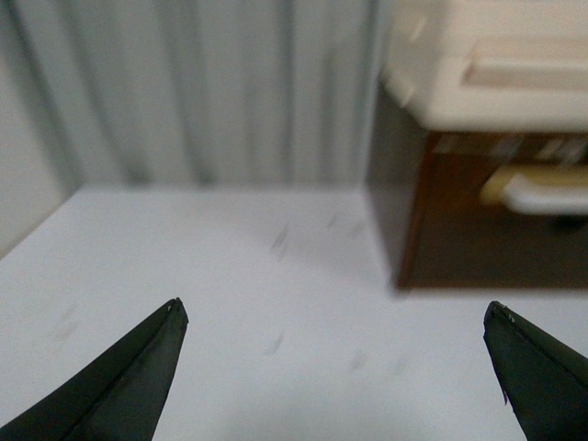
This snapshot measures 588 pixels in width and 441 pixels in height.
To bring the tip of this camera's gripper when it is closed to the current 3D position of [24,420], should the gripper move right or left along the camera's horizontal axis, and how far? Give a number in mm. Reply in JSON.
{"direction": "left", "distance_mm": 54}

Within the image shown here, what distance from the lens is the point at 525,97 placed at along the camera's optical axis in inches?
12.67

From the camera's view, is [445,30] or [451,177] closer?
[445,30]

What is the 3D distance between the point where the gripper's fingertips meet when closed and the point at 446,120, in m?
0.291

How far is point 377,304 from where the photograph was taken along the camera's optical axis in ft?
1.424

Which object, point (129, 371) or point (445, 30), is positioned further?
point (445, 30)

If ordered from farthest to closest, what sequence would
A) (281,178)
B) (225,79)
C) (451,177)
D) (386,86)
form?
1. (281,178)
2. (225,79)
3. (386,86)
4. (451,177)

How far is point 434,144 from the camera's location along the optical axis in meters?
0.342

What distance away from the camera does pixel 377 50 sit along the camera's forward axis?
1.796 ft

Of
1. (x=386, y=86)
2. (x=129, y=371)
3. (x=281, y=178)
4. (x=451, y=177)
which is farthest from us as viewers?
(x=281, y=178)

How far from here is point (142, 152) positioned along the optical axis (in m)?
0.652

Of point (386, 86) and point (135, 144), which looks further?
point (135, 144)

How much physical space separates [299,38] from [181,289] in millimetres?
397

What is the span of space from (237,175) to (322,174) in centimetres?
15.6

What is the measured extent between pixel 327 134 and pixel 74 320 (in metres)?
0.459

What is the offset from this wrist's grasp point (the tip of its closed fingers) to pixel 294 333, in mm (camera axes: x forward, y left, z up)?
(301, 8, -97)

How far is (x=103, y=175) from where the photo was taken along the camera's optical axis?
680 mm

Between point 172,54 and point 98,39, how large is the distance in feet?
0.356

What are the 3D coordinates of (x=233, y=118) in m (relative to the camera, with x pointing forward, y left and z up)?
(0.614, 0.100, 0.179)

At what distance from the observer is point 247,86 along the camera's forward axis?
1.910 feet

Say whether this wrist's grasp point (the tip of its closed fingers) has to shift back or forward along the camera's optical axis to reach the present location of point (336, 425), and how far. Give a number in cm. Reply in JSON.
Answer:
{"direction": "forward", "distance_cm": 22.0}

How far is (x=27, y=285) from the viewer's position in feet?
1.546

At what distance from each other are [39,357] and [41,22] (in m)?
0.468

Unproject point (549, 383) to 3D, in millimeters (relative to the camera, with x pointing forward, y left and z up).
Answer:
(78, -55, -34)

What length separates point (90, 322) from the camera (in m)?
0.422

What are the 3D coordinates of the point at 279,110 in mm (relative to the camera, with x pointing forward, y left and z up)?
(605, 23, 190)

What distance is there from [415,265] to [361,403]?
0.167 metres
